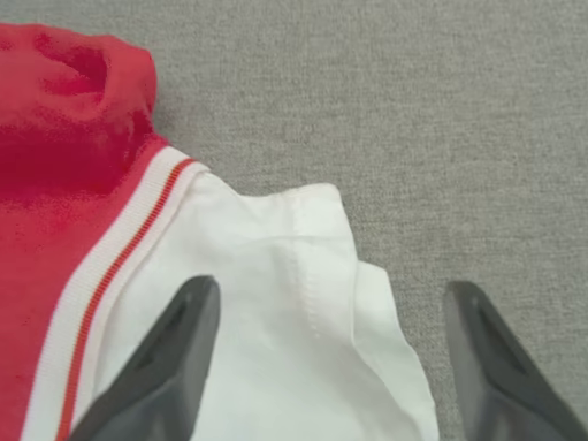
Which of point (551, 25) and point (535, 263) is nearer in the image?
point (535, 263)

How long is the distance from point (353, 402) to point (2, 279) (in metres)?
0.11

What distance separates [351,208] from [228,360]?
0.209ft

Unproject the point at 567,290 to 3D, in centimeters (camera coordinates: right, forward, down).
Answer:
(8.5, 17.2, 2.2)

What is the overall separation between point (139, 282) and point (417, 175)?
0.10 metres

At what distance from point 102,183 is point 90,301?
0.04 meters

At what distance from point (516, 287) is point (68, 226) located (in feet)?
0.47

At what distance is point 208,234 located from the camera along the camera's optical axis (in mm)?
173

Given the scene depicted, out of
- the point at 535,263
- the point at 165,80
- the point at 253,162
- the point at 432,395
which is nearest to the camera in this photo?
the point at 432,395

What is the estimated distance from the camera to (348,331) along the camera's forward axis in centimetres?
15.6

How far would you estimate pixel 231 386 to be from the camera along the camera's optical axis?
6.24 inches

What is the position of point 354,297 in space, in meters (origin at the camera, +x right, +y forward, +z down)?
(0.017, 0.159, 0.022)

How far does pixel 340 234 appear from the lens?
0.568ft

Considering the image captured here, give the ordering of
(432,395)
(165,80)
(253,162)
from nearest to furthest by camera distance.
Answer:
(432,395), (253,162), (165,80)

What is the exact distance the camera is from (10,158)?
17.8cm

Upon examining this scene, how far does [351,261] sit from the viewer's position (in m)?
0.17

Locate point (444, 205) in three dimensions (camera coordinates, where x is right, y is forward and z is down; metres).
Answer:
(0.050, 0.186, -0.005)

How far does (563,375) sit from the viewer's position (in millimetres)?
161

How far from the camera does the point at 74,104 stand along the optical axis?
7.05 inches

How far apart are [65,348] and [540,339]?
0.458ft

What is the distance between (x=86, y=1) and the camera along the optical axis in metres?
0.25

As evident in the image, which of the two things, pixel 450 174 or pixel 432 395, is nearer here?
pixel 432 395

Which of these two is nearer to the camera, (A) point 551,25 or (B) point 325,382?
(B) point 325,382
